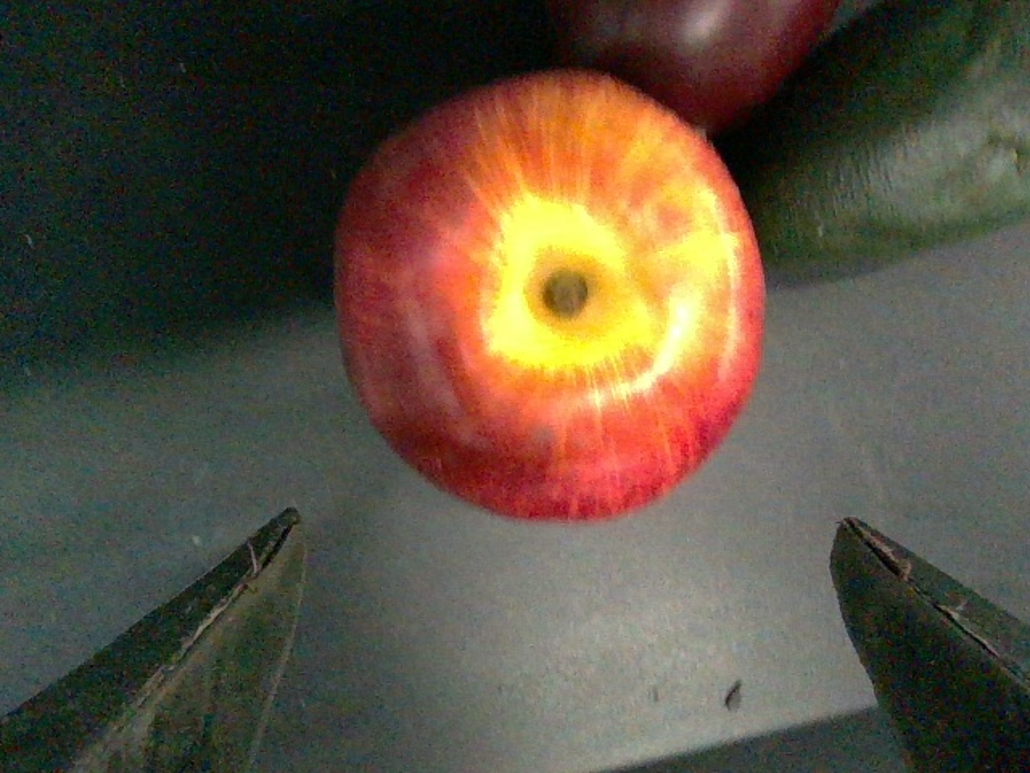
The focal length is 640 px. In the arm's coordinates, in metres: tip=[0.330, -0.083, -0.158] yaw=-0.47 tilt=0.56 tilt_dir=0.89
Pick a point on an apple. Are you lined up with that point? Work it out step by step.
Apple: at (552, 285)
Spot straight below the gripper: (525, 500)
Gap right in the picture ≈ -0.007 m (measured in the arm's xy plane; from this camera angle, the point appears right of the landing spot)
Gap up in the picture ≈ 0.036 m
Picture right, in the arm's axes = (cos(yaw), sin(yaw)) = (cos(-0.47), sin(-0.47)) = (0.892, -0.453)
Picture up, in the arm's axes = (-sin(yaw), cos(yaw)) = (0.453, 0.892)
Move = gap right × picture right + gap up × picture up = -0.007 × (0.892, -0.453) + 0.036 × (0.453, 0.892) = (0.010, 0.035) m
Target = tip + move = (0.330, -0.083) + (0.010, 0.035) = (0.340, -0.048) m
Length of the move = √(0.010² + 0.035²) = 0.036 m
Lined up (within 0.02 m)? 0.036 ≥ 0.02, so no
